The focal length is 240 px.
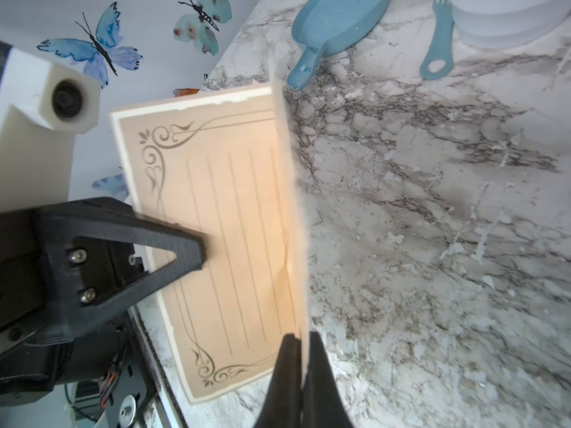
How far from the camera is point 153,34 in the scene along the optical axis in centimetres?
47.6

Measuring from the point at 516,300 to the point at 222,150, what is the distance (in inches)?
8.53

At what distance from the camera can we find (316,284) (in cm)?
23.8

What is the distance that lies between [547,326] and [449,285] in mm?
57

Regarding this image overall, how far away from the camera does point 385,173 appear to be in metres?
0.241

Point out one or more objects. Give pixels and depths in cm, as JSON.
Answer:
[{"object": "paper", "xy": [221, 230], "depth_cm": 12.5}]

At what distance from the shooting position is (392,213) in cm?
22.5

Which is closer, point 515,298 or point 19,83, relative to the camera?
point 19,83

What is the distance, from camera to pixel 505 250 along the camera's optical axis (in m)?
0.174

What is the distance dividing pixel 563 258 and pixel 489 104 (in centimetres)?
13.5

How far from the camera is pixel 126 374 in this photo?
311mm

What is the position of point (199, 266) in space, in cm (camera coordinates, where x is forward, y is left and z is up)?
(13.1, 4.6, -2.6)

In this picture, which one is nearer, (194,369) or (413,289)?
(194,369)

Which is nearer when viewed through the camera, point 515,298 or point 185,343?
point 185,343

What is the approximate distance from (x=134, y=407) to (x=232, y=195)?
1.015ft

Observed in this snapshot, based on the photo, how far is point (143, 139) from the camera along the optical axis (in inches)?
4.64

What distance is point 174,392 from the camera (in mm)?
284

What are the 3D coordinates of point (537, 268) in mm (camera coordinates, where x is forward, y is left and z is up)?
(162, -179, -36)
